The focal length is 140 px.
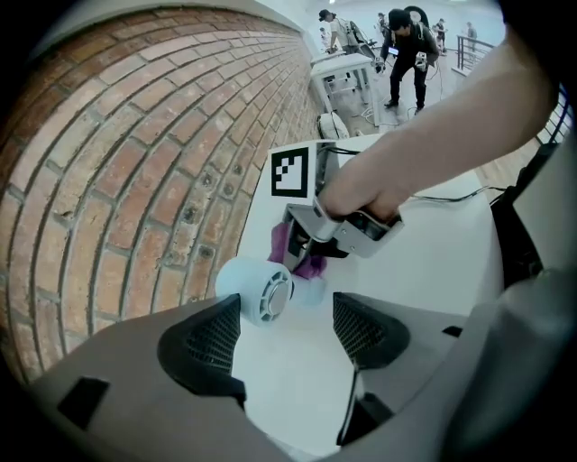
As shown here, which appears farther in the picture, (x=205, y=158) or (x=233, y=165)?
(x=233, y=165)

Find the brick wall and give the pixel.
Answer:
(134,163)

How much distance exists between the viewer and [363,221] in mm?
136

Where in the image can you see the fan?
(257, 291)

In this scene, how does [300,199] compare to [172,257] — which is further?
[172,257]

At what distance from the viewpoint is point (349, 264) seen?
240mm

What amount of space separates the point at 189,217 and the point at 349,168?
0.308 metres

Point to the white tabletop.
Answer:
(432, 262)

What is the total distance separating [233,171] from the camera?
364mm

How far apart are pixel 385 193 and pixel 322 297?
0.205 meters

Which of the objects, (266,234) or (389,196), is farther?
(266,234)

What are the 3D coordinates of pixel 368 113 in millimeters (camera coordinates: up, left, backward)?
(1859, -1296, -1571)

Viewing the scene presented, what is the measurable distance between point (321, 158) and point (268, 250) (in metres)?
0.254

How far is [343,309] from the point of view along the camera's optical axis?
7.7 centimetres

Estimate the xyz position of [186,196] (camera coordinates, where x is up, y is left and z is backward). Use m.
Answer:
(0.074, 0.218, -0.252)

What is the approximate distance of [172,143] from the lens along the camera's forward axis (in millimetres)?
213

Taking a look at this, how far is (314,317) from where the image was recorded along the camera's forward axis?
0.230 meters

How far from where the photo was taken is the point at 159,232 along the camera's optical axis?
205 mm

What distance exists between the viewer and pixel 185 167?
245mm
